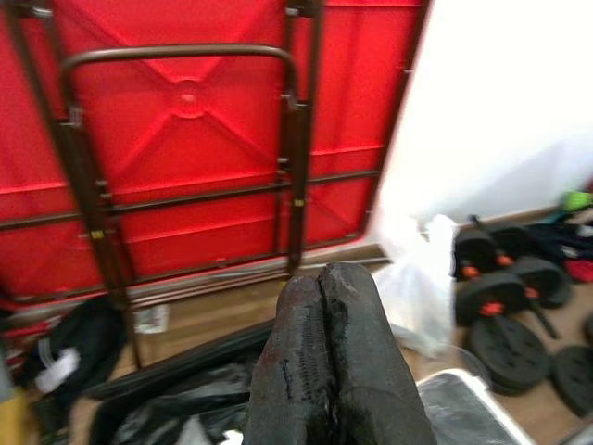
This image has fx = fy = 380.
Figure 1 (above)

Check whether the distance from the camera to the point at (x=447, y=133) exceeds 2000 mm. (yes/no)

No

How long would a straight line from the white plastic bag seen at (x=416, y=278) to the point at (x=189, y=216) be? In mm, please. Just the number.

596

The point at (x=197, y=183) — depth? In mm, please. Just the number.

750

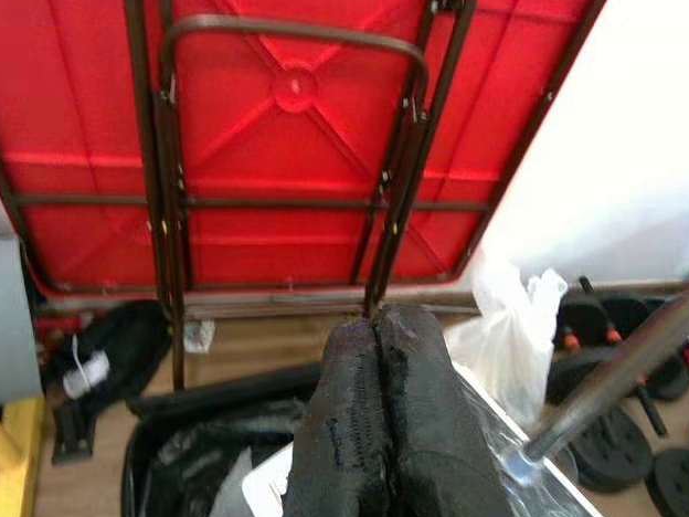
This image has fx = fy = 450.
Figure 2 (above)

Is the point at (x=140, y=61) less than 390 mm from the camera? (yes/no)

No

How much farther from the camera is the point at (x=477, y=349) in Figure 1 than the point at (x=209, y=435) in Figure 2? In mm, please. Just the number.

337

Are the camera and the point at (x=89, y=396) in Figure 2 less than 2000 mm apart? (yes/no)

Yes

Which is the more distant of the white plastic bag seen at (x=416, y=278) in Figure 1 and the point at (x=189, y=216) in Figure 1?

white plastic bag seen at (x=416, y=278) in Figure 1

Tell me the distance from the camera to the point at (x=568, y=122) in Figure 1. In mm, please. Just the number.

1179

